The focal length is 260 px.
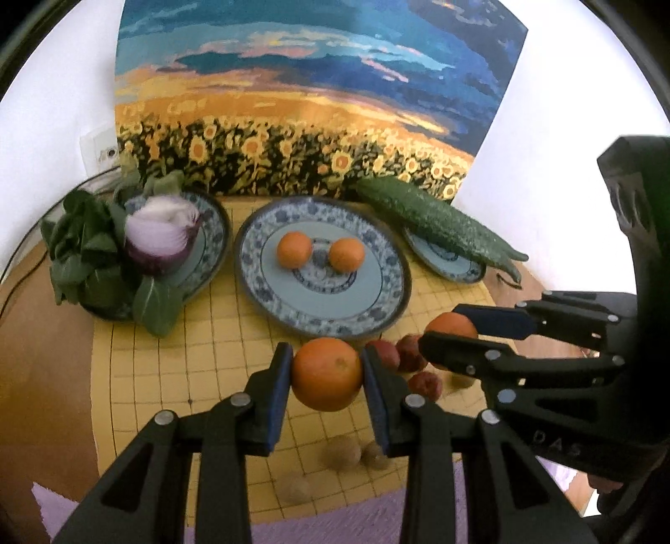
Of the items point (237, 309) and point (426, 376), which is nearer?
point (426, 376)

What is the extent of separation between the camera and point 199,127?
212mm

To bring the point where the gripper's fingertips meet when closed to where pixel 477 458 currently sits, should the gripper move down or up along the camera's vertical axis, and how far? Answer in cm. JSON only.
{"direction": "down", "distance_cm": 1.7}

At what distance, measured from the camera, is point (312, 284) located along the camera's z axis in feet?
0.775

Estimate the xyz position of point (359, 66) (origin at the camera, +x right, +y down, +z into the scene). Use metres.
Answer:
(0.039, -0.234, 0.198)

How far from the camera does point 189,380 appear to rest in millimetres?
165

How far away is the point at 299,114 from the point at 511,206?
0.390 m

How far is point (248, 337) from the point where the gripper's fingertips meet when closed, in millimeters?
91

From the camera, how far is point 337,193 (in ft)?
1.085

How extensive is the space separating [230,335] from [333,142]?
23.9cm

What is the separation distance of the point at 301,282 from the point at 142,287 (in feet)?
0.453

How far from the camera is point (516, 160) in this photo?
30.5cm

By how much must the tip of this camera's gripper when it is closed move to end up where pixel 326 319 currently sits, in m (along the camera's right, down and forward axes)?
(0.003, -0.006, 0.088)

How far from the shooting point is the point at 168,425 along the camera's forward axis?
6.1 cm

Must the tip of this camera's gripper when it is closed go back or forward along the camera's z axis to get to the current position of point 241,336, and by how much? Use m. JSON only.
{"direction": "forward", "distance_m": 0.066}

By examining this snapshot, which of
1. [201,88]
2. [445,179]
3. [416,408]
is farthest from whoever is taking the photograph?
[445,179]

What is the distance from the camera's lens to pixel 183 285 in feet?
0.644

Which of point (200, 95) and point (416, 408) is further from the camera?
point (200, 95)

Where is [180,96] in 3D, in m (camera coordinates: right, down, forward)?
(-0.145, -0.192, 0.177)

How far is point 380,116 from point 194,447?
335 mm

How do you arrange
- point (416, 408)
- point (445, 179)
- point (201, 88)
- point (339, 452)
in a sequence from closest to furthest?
point (416, 408) → point (339, 452) → point (201, 88) → point (445, 179)

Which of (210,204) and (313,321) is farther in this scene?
(210,204)

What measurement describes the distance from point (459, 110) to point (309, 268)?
0.297 m

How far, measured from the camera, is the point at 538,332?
0.106 meters

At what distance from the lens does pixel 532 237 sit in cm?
36.3

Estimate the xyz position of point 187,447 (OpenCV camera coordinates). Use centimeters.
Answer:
(-4.4, 5.2, 6.2)

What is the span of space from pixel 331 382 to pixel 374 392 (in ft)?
0.070
